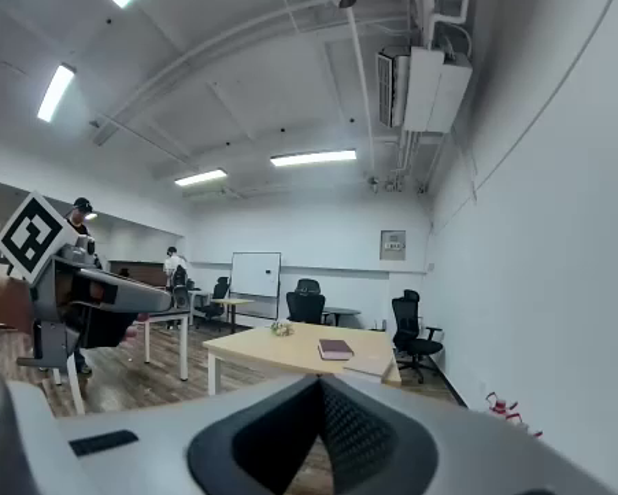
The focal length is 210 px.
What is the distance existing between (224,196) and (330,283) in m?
3.469

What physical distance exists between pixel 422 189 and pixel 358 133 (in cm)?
159.0

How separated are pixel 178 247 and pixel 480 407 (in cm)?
656.9

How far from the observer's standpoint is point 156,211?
14.257 feet

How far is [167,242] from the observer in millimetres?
5372

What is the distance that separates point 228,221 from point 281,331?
4.172m

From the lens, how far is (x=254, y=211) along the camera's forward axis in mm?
4682

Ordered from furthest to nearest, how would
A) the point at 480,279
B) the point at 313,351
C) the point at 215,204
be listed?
the point at 215,204 > the point at 480,279 > the point at 313,351

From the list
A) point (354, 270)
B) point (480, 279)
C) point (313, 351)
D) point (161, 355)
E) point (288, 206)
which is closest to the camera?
point (313, 351)

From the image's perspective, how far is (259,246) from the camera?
4458 mm

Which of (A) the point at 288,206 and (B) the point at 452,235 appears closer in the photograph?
(B) the point at 452,235

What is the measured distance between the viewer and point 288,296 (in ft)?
8.522

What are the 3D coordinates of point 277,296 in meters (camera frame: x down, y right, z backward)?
(0.973, -0.634, -4.012)

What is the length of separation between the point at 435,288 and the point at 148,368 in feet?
13.522

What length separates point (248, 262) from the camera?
429.5 centimetres

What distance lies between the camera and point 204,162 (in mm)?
3706

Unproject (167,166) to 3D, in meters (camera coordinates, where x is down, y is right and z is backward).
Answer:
(-1.859, -3.124, -4.086)

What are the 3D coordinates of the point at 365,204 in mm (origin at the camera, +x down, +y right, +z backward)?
(-830, 1068, -3885)

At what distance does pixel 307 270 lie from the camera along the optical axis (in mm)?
4078

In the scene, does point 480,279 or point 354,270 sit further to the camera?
point 354,270

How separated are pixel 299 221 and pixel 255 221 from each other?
3.492ft

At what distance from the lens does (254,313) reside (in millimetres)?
4222

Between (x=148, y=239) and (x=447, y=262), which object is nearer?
(x=447, y=262)
